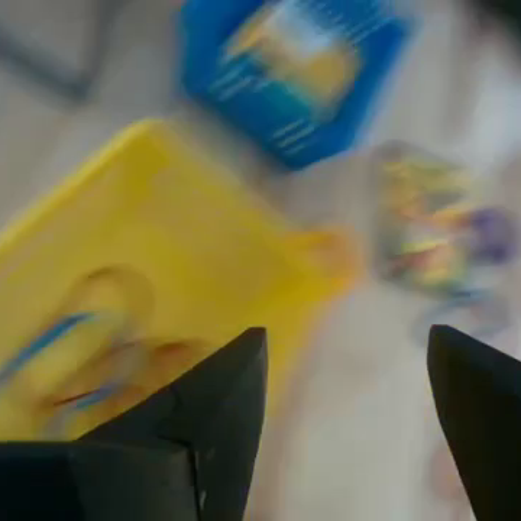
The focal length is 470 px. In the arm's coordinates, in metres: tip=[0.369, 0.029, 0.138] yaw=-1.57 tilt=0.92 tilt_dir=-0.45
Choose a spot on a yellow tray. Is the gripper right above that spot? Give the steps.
Yellow tray: at (155, 216)
Spot straight below the gripper: (184, 420)
Error right in the picture ~ -0.031 m
Error up in the picture ~ 0.096 m
Picture right, in the arm's axes = (cos(yaw), sin(yaw)) = (cos(-1.57), sin(-1.57)) = (0.001, -1.000)
Picture up, in the arm's axes = (-sin(yaw), cos(yaw)) = (1.000, 0.001)
Move = error right * picture right + error up * picture up = -0.031 * (0.001, -1.000) + 0.096 * (1.000, 0.001) = (0.096, 0.031) m
New position = tip + move = (0.369, 0.029) + (0.096, 0.031) = (0.465, 0.060) m
Length of the move = sqrt(0.096**2 + 0.031**2) = 0.101 m
Lined up (within 0.02 m)? 0.101 >= 0.02, so no
